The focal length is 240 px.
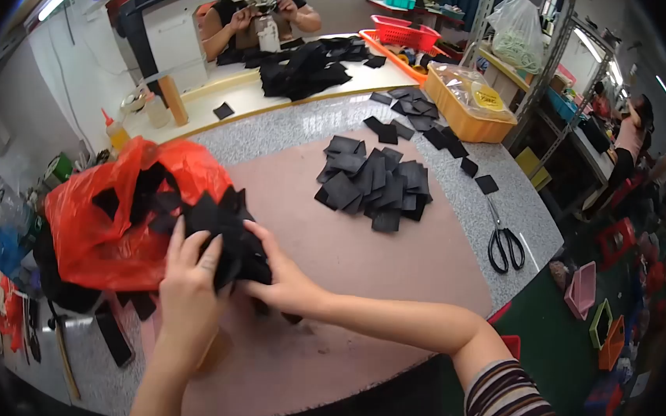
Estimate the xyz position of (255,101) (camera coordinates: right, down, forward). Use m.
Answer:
(-0.226, -0.311, 0.625)

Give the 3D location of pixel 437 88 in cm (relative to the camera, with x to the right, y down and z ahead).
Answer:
(32.7, -37.1, 62.6)

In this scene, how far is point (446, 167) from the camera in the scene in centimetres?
55.2

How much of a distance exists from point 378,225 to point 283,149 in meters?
0.286

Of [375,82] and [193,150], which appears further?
[375,82]

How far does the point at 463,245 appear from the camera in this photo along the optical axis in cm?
44.8

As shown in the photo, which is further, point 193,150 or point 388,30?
point 388,30

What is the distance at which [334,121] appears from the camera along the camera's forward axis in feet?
1.991

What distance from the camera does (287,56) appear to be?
28.84 inches

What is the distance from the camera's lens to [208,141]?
56.1 centimetres

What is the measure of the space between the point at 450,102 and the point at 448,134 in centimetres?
9.6

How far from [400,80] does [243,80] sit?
1.734 ft

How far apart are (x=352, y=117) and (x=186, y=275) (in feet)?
1.832

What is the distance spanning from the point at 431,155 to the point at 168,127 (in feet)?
2.574

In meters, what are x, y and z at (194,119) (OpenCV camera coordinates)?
(-0.410, -0.265, 0.589)

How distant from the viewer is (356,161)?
0.486 metres

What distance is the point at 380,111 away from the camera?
639mm

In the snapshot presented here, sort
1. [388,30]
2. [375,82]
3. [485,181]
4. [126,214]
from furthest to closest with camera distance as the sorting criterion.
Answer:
[388,30]
[375,82]
[485,181]
[126,214]

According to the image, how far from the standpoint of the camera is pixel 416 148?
1.880ft

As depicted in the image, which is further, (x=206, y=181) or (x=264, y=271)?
(x=206, y=181)

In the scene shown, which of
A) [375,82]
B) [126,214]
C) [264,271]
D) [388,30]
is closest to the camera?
[264,271]

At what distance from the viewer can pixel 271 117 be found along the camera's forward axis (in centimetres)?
61.2

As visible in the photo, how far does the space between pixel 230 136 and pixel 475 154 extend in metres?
0.675
